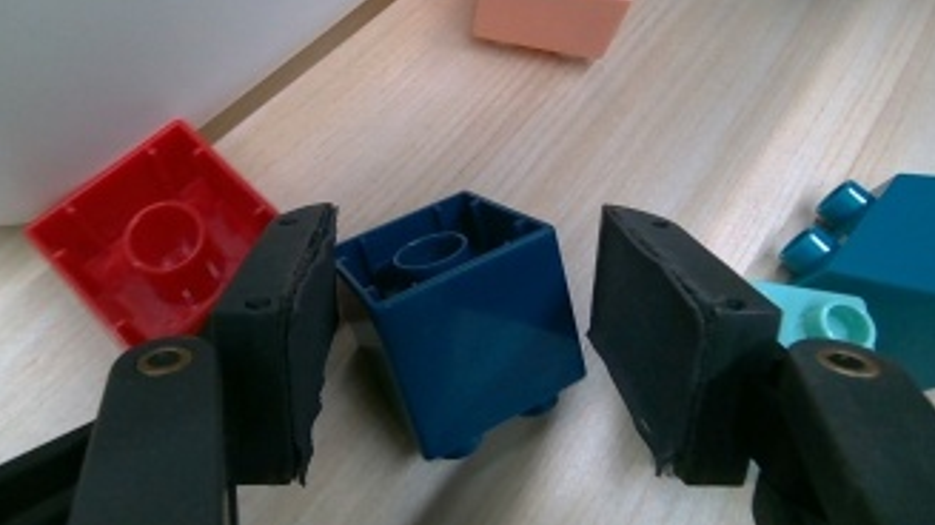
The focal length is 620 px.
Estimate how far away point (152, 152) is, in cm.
10.7
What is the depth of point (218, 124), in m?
0.136
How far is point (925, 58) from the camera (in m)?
0.161
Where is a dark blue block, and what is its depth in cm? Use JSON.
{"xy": [454, 303], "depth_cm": 8.4}
